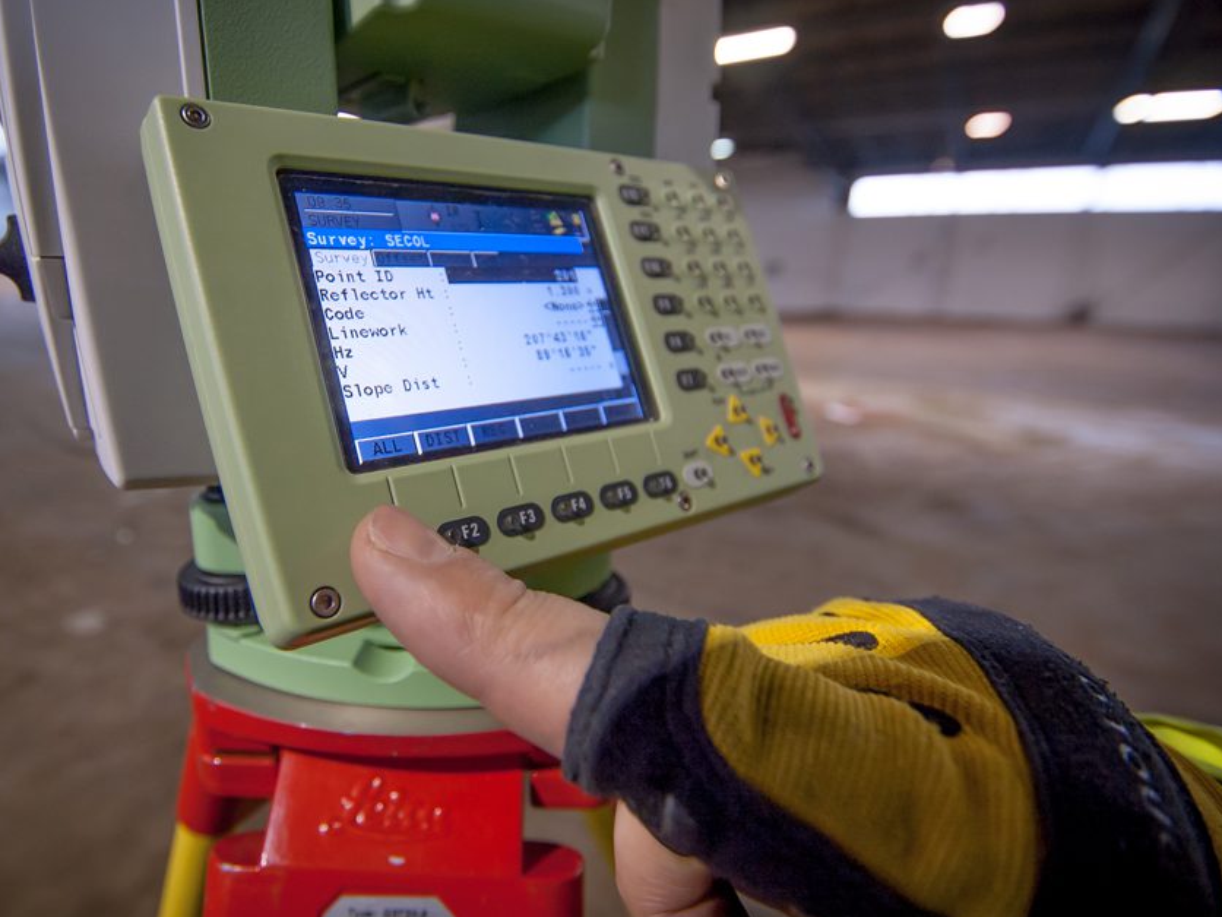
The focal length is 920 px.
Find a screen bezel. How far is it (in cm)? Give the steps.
Location: (450, 195)
Endpoints: (288, 236), (643, 369)
Apparent size = sqrt((643 - 288)^2 + (369 - 236)^2) = 379 px
Real size: about 9.0 cm
Distance = focal length * real size / apparent size = 920 * 9.0 / 379 = 21.8 cm
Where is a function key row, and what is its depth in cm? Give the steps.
Location: (557, 506)
Endpoints: (439, 534), (677, 480)
Apparent size = sqrt((677 - 439)^2 + (534 - 480)^2) = 244 px
Real size: about 5.6 cm
Distance = focal length * real size / apparent size = 920 * 5.6 / 244 = 21.1 cm
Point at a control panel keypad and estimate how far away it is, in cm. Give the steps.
Location: (705, 347)
Endpoints: (699, 183), (711, 486)
Apparent size = sqrt((711 - 699)^2 + (486 - 183)^2) = 303 px
Real size: about 8.8 cm
Distance = focal length * real size / apparent size = 920 * 8.8 / 303 = 26.7 cm
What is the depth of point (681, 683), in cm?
13.7
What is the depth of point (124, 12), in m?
0.203
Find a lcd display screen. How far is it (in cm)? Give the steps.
Location: (458, 316)
Endpoints: (293, 242), (648, 404)
Apparent size = sqrt((648 - 293)^2 + (404 - 242)^2) = 390 px
Real size: about 9.4 cm
Distance = focal length * real size / apparent size = 920 * 9.4 / 390 = 22.2 cm
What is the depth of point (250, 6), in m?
0.214
